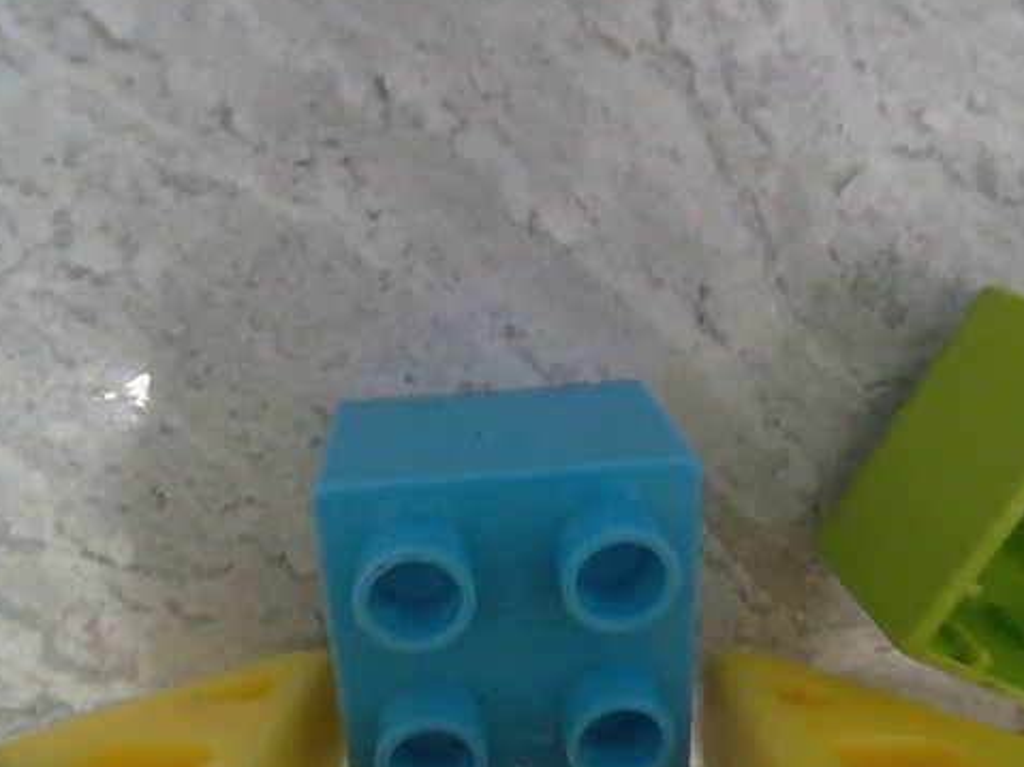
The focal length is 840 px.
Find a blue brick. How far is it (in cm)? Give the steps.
Position in the image: (509, 535)
Edge pixels: (332, 637), (691, 637)
Apparent size = 691 - 332 = 359 px
Actual size ≈ 3.0 cm
Depth = focal length · actual size / apparent size = 840 · 3.0 / 359 = 7.0 cm
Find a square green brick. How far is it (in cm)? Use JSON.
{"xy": [1003, 535], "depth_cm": 6.8}
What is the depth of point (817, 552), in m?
0.094
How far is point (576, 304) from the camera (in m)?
0.082
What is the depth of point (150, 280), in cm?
7.8
